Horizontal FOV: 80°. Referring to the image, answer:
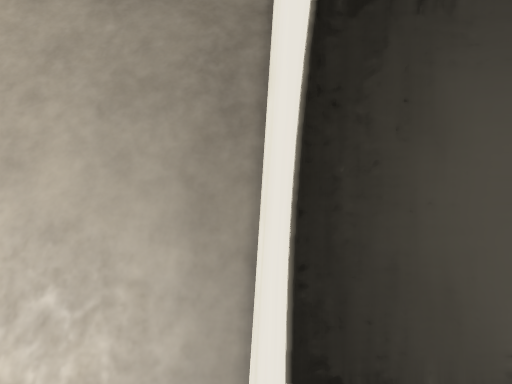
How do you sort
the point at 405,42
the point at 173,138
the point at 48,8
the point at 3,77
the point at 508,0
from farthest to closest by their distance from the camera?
the point at 48,8
the point at 3,77
the point at 173,138
the point at 405,42
the point at 508,0

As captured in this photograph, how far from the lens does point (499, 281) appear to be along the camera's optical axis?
0.077 metres

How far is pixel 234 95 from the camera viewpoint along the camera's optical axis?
940 mm

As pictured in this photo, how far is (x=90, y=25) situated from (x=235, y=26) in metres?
0.492

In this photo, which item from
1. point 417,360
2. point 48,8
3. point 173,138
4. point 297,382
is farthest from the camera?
point 48,8

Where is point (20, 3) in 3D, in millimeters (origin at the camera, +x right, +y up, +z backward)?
(-825, 660, -1066)

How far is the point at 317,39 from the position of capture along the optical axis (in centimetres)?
40.4

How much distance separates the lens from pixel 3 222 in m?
0.796

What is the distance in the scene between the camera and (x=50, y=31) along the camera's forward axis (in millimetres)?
1023

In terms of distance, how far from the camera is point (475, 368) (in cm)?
8.4

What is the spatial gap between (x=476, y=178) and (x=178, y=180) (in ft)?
2.634

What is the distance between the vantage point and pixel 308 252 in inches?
14.36

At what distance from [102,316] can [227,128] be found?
0.585 meters

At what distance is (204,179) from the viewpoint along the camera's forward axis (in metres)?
0.842

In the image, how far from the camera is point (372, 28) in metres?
0.187

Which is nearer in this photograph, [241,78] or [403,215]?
[403,215]

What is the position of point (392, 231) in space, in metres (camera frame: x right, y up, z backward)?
(0.063, -0.018, -0.141)

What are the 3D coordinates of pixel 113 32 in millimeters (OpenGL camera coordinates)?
(-479, 537, -1024)

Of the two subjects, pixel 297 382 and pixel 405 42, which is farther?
pixel 297 382

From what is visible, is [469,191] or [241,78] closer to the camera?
[469,191]

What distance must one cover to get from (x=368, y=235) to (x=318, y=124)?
21.0cm

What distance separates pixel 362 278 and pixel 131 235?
72.4 centimetres

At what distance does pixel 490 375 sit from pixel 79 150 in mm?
987
